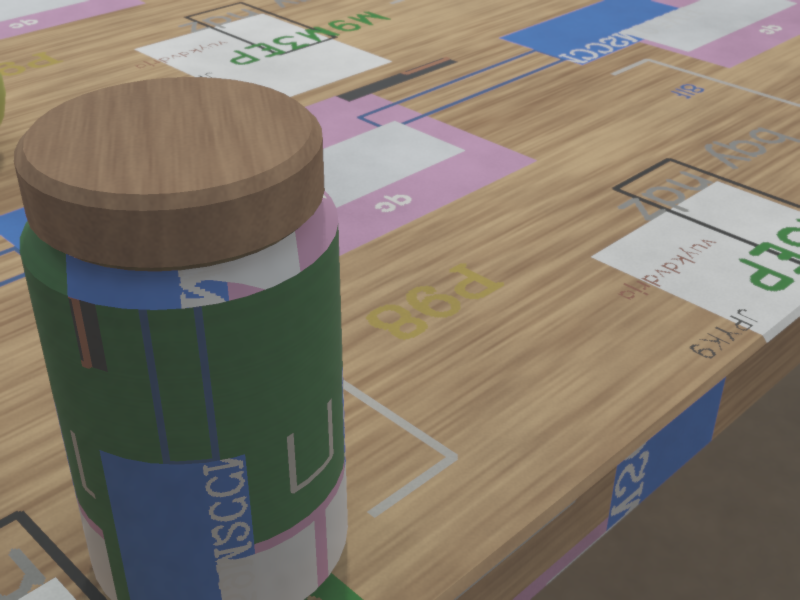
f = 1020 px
What's the depth of the point at (178, 330) in this frame?
around 179 millimeters

I'd like to know which is nearer the camera: the point at (11, 353) or the jar at pixel (191, 334).
the jar at pixel (191, 334)

From the camera, how far is the point at (162, 242)?
around 172 millimeters

I need to know which of the point at (251, 338) and the point at (640, 282) is farther from the camera.
the point at (640, 282)

Give the 3D distance separating the point at (162, 242) and the jar at pixel (191, 334).
around 18 millimeters

How far is the point at (95, 279) away from the point at (251, 338)?
around 29 millimeters

What's the camera depth reading for the point at (95, 279)?
around 179 millimeters

